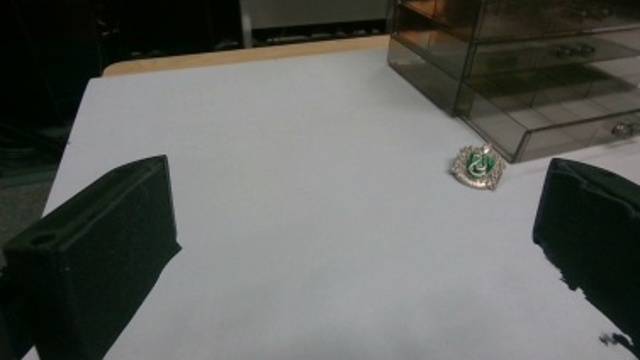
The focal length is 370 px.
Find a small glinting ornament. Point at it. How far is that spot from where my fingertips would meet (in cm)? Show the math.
Where the fingertips would meet: at (350, 181), depth ~ 11.4 cm
Small glinting ornament: at (477, 168), depth ~ 26.7 cm
Forward = object depth - fingertip depth = 26.7 - 11.4 = 15.3 cm
Right of the fingertips ~ 10.6 cm
Down from the fingertips ~ 0.1 cm
Straight-line distance = sqrt(forward**2 + right**2 + down**2) = sqrt(15.3**2 + 10.6**2 + 0.1**2) = 18.6 cm
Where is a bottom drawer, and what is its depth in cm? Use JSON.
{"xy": [545, 112], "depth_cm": 34.9}
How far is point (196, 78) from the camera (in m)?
0.401
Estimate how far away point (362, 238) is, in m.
0.223
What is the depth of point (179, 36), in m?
1.666
